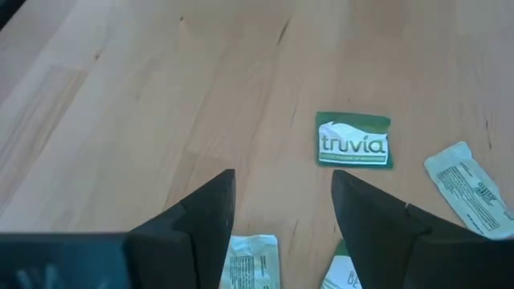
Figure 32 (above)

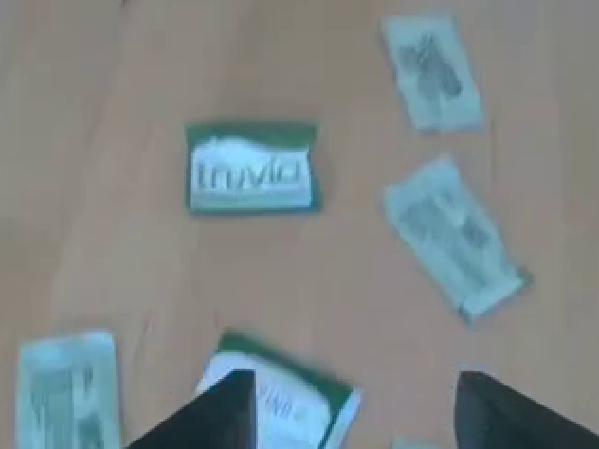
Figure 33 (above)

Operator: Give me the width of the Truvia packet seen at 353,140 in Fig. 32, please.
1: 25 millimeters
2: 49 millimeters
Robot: 2
